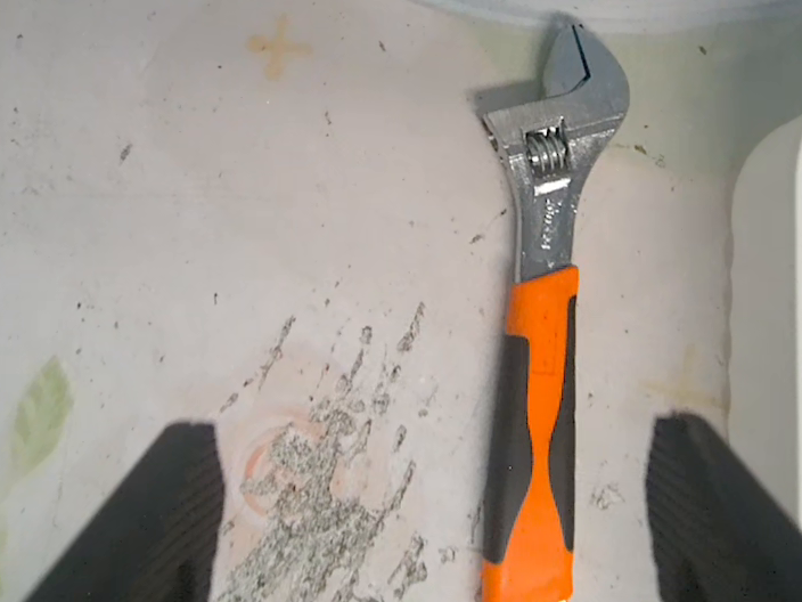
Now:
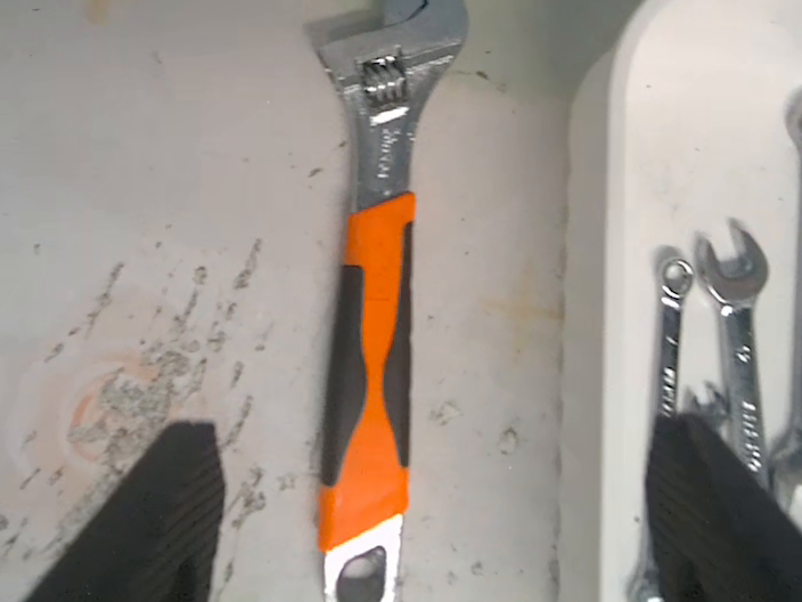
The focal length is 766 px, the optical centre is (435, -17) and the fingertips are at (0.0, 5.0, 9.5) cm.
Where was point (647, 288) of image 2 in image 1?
out of view
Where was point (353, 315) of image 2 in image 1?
[518, 387]
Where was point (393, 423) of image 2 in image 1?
[558, 503]
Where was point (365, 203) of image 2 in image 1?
[529, 274]
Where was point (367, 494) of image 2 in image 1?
[532, 576]
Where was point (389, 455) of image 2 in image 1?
[554, 537]
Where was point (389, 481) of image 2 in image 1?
[553, 564]
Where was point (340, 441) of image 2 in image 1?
[505, 518]
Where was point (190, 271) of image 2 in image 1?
[357, 331]
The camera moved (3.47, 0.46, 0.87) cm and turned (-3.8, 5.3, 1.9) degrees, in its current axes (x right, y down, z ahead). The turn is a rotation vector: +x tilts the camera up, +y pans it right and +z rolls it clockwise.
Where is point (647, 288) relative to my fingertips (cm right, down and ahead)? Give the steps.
In image 1: out of view, so can't triangulate
Depth by eye ≈ 28.4 cm
Right of the camera ≈ 7.9 cm
Down from the camera ≈ 10.5 cm
From the fingertips = (right, down, depth) − fingertips = (7.9, 10.5, 28.4) − (0.0, 5.0, 9.5) = (7.9, 5.5, 18.9) cm
Between the fingers? no
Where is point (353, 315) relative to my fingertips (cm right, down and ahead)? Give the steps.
In image 1: (518, 387)
Lens distortion: small
Corrected for the turn = (518, 387) rotated by (3.8, -5.3, -1.9) degrees = (457, 320)
Disparity in x = 457 − 353 = 104 px
Pixels from centre = 457 − 435 = 22 px
Depth = (focal length × move right − pixels from centre × move ahead) ÷ disparity = (766 × 3.47 − 22 × 0.87) ÷ 104 = (2658.02 − 19.14) ÷ 104 = 2638.88 ÷ 104 = 25.4 cm
Right of the camera ≈ -2.7 cm
Down from the camera ≈ 10.2 cm
From the fingertips = (right, down, depth) − fingertips = (-2.7, 10.2, 25.4) − (0.0, 5.0, 9.5) = (-2.7, 5.2, 15.9) cm
Between the fingers? no
